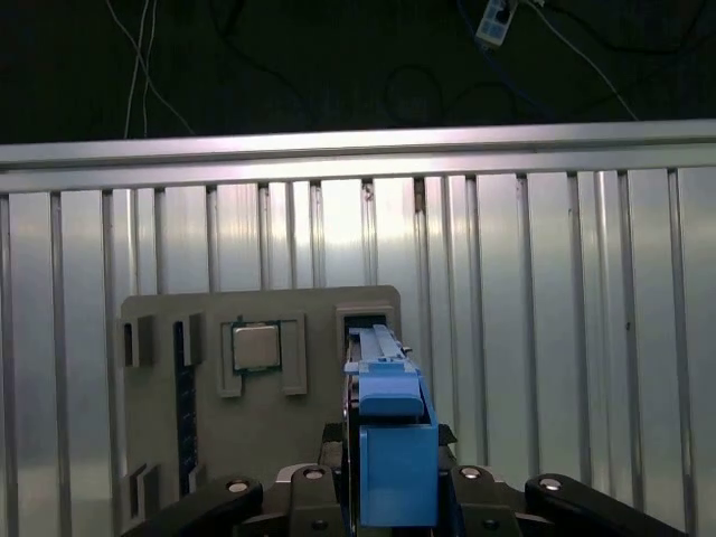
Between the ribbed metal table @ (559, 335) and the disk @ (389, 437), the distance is 10.6 inches.
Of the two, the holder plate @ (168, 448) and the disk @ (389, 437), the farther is the holder plate.
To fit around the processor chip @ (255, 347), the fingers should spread 1.3 inches.
